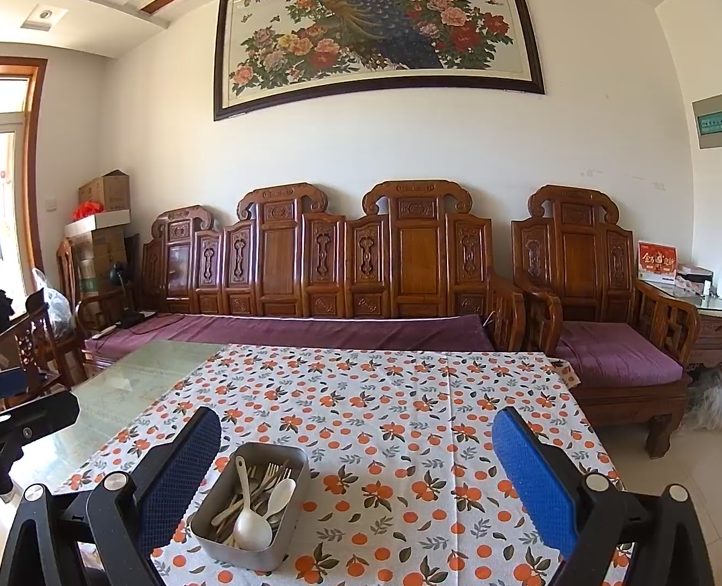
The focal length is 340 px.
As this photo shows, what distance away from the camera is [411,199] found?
1.557 meters

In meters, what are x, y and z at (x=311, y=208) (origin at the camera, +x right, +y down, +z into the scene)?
(-0.253, -0.434, 1.672)

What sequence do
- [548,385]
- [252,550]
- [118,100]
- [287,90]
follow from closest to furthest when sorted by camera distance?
[252,550]
[548,385]
[287,90]
[118,100]

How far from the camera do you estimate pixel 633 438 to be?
85.7cm

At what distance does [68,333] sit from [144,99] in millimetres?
1686

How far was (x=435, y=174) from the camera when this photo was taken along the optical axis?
154.7cm

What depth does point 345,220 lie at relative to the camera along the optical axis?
5.379 feet

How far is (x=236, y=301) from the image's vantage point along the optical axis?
177.1 cm

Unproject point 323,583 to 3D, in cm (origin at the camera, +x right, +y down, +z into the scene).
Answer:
(-4.4, 34.8, 29.0)

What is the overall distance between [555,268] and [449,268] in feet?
1.741

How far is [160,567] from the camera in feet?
0.898

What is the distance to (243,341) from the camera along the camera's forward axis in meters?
1.369

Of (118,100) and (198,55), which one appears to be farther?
(118,100)

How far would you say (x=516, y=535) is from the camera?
331mm

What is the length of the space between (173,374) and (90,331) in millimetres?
1221

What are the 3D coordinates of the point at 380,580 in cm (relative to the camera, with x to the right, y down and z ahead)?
(2.5, 34.3, 29.3)

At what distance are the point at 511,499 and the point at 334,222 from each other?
1459 millimetres

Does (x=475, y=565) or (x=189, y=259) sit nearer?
(x=475, y=565)

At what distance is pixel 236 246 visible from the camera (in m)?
1.776

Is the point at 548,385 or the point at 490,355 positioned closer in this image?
the point at 548,385

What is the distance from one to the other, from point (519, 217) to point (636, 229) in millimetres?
726

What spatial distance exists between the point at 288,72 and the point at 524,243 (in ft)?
5.014

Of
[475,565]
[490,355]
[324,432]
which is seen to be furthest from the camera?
[490,355]
